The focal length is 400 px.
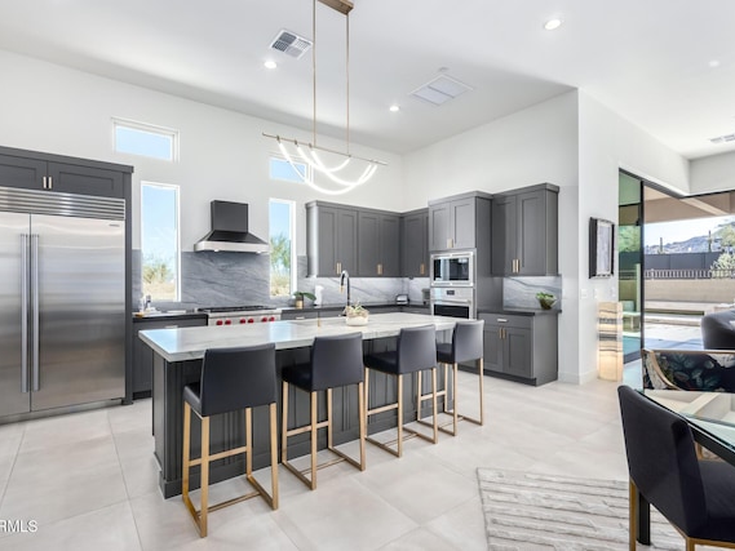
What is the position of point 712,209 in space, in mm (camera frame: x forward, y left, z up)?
(8012, -6838, 1311)

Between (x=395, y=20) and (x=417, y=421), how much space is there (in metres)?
3.66

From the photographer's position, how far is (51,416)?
373 cm

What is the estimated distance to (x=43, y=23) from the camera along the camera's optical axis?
3.56 meters

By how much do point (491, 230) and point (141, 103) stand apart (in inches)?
191

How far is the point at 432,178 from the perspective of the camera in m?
6.98

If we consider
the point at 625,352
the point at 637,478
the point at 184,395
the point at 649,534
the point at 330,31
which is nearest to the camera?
the point at 637,478

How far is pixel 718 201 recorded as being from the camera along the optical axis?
25.0ft

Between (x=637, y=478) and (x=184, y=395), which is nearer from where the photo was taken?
(x=637, y=478)

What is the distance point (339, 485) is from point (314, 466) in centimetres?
21

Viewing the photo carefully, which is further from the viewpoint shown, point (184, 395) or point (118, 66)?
point (118, 66)

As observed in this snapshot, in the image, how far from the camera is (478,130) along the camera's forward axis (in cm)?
620

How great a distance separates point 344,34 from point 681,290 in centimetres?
836

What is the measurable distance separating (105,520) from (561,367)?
494 cm

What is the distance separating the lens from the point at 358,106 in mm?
5412

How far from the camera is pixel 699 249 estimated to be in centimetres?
767

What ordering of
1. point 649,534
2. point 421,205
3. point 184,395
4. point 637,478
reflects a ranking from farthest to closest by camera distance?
point 421,205 > point 184,395 > point 649,534 > point 637,478

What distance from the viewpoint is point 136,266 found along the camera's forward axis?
4694mm

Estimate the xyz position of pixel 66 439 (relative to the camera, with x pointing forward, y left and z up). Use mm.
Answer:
(3210, 2483, -1351)

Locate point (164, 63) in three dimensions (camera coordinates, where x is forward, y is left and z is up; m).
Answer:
(4.24, 2.20, 2.30)

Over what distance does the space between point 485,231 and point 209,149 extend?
3.94 meters

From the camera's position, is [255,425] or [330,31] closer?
[255,425]

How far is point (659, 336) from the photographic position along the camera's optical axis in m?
8.38
